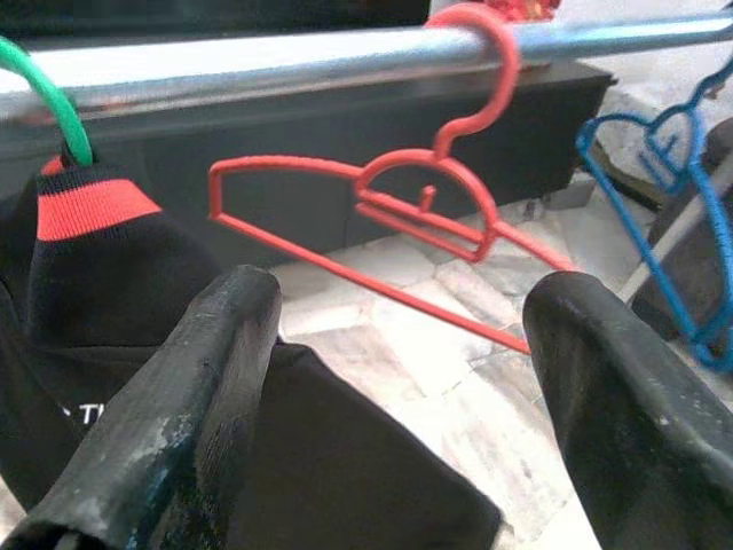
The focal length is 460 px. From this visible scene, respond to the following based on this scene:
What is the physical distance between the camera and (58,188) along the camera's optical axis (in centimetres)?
15.4

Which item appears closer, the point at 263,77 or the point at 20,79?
the point at 20,79

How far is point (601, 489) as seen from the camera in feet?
0.23

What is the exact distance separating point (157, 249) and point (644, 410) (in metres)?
0.16

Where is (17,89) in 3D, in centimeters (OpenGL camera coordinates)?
(-11.7, 6.2, -15.0)

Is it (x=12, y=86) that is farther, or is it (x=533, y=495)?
(x=533, y=495)

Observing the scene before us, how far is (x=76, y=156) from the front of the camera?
0.511ft

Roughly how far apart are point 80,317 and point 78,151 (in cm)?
6.2

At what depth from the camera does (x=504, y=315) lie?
1.24 meters

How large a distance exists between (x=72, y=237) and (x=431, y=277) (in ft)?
3.98

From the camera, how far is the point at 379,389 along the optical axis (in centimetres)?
102.8

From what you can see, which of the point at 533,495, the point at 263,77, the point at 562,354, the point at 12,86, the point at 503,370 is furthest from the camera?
the point at 503,370

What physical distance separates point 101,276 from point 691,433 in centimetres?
17.7

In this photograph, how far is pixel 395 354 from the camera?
1.10m

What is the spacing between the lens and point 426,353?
3.657 feet

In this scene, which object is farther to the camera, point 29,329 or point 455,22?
point 455,22

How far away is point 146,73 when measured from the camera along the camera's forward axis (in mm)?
166

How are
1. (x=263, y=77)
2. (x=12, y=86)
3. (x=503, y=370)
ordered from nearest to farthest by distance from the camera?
(x=12, y=86) → (x=263, y=77) → (x=503, y=370)

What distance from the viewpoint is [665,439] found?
57mm

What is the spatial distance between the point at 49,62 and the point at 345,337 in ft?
3.31

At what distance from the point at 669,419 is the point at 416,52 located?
198 millimetres

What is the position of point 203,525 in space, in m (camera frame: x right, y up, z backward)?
(-0.023, -0.034, -0.062)

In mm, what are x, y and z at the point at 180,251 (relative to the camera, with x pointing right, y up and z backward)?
(-72, 9, -175)
